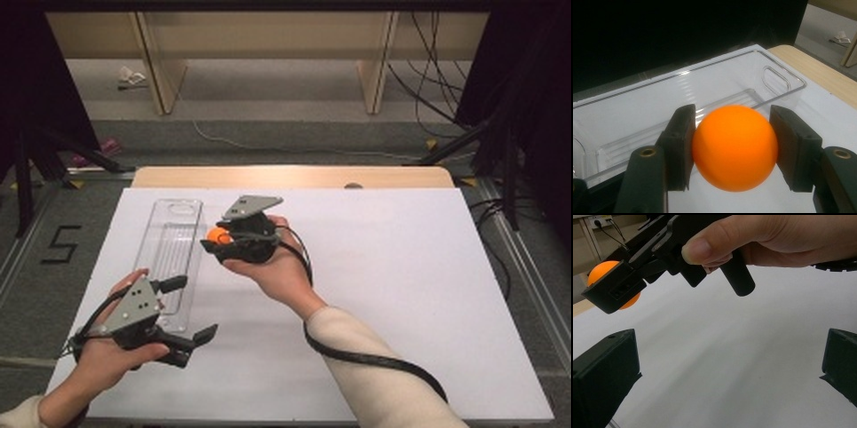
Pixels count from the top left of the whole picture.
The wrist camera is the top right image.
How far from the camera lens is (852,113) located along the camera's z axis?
0.938 feet

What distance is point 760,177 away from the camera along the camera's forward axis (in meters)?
0.077

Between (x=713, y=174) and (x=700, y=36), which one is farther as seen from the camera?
(x=700, y=36)

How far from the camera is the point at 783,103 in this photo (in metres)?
0.223

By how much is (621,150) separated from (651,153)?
210 millimetres

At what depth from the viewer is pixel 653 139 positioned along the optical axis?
25.8 cm

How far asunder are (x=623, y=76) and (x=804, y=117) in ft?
3.796

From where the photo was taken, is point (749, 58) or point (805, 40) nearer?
point (749, 58)

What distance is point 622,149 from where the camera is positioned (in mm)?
248

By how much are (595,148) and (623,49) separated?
37.64 inches

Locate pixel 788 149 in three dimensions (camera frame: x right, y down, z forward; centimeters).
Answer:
(2.9, 1.7, 7.6)

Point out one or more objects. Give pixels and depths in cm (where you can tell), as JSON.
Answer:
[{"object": "orange ball", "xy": [736, 146], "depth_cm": 7.5}, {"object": "clear plastic tray", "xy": [661, 101]}]

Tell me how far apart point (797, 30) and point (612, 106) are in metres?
1.255

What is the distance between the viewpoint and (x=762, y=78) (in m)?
0.294

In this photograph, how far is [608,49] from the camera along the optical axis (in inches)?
39.36

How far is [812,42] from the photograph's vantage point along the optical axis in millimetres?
1829

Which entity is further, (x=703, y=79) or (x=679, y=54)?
(x=679, y=54)

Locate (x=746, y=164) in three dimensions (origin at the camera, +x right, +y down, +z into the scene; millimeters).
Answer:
(12, 23, 75)
